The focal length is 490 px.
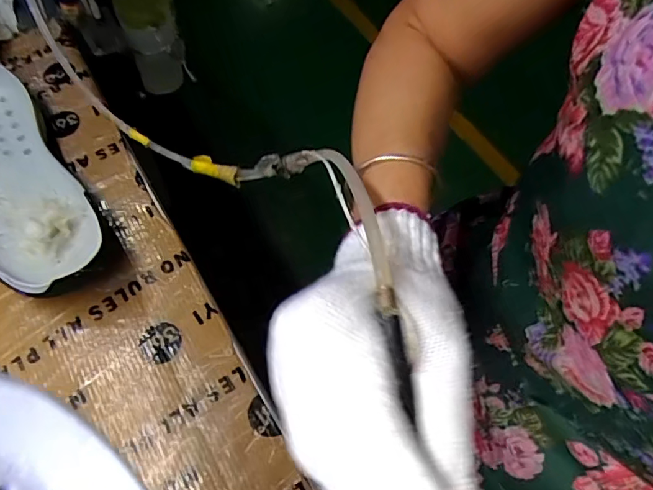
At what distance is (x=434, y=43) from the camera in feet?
1.135

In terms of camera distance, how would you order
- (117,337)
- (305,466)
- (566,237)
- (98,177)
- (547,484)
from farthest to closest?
(98,177), (117,337), (547,484), (566,237), (305,466)

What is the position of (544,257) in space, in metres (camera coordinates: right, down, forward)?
(0.116, 0.007, 0.272)

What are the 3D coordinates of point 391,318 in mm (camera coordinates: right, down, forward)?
(25, 29, 193)

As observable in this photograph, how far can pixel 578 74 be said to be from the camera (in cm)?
23.6

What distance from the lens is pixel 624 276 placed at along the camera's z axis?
0.205 metres

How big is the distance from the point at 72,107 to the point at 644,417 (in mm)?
528

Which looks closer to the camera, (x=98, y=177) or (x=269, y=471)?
(x=269, y=471)

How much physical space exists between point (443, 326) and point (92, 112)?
16.86 inches

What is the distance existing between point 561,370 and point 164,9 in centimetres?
63.5

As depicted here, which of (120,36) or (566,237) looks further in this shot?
(120,36)

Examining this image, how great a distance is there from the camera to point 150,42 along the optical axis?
2.151 feet

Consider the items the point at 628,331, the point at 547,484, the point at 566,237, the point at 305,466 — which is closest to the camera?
the point at 305,466

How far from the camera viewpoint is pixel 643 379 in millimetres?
209

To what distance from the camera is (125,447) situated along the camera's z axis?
0.336 metres

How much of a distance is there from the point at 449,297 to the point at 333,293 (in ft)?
0.199

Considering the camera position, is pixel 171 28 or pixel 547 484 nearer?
pixel 547 484

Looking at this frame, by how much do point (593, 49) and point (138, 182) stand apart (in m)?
0.367

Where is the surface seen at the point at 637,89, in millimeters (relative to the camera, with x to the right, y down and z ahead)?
(116, -58, 197)

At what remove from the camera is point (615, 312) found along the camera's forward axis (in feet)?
0.716

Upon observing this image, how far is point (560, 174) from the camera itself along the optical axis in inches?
9.44

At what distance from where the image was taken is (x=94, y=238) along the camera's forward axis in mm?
376

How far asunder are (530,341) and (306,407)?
0.163 metres
